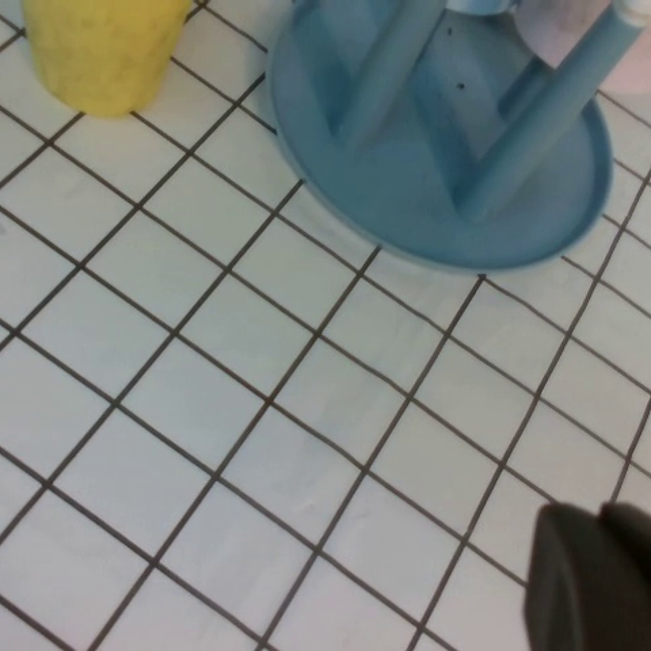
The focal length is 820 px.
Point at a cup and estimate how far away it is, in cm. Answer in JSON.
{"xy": [105, 48], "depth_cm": 33.6}
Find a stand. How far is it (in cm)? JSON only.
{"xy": [445, 151], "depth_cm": 42.3}
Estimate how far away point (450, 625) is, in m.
0.32
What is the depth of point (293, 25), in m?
0.43
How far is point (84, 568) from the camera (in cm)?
29.6
